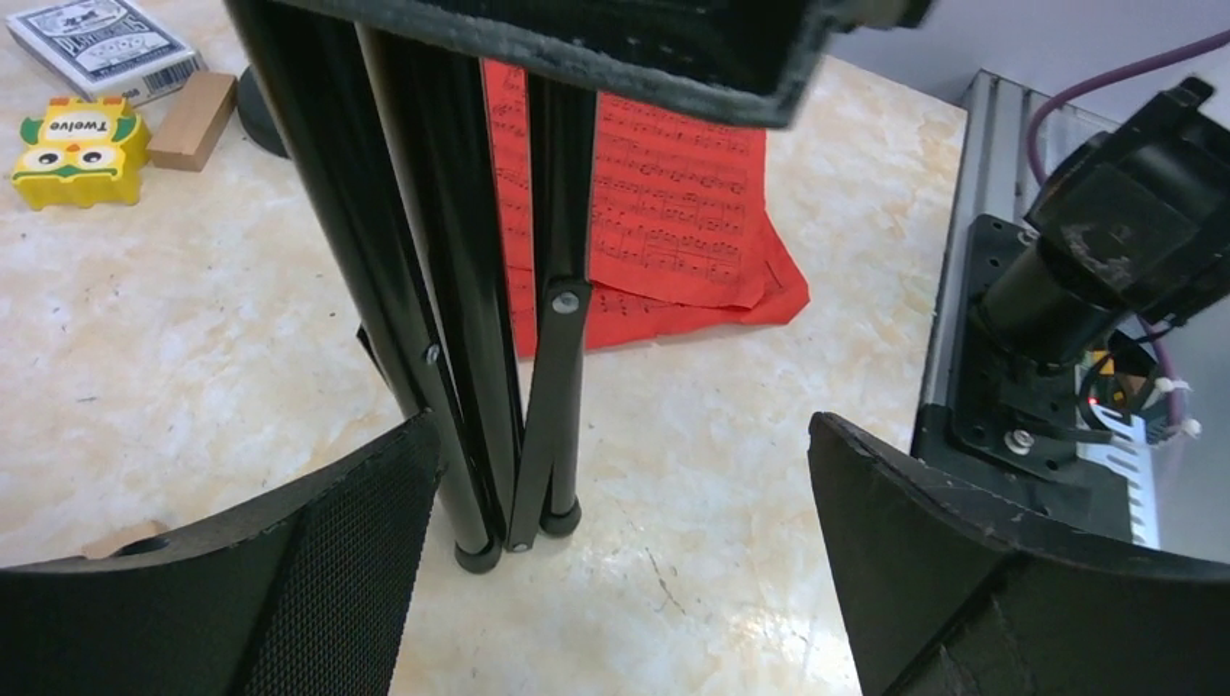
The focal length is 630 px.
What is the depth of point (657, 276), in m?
0.367
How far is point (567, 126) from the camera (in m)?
0.106
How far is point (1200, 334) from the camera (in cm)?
41.6
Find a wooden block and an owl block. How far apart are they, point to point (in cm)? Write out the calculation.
Wooden block: pixel (190, 131), depth: about 35.6 cm
Owl block: pixel (83, 158), depth: about 32.5 cm
Offset in the image plane: about 4.3 cm
Depth offset = 35.6 - 32.5 = 3.1 cm
Total distance = sqrt(offset in the image plane^2 + depth offset^2) = sqrt(4.3^2 + 3.1^2) = 5.3 cm
